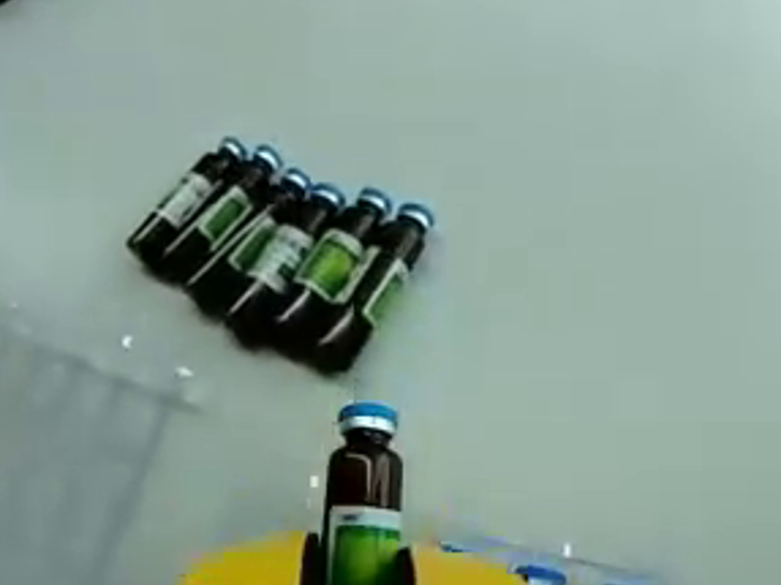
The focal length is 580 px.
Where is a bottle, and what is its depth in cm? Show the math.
Location: (398, 246)
Edges: (327, 370), (420, 207)
Apparent size = √((420 − 327)² + (370 − 207)²) = 188 px
Real size ≈ 6.9 cm
Depth = focal length × real size / apparent size = 580 × 6.9 / 188 = 21.3 cm
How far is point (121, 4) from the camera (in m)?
0.402
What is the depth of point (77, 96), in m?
0.330
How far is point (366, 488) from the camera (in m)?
0.109
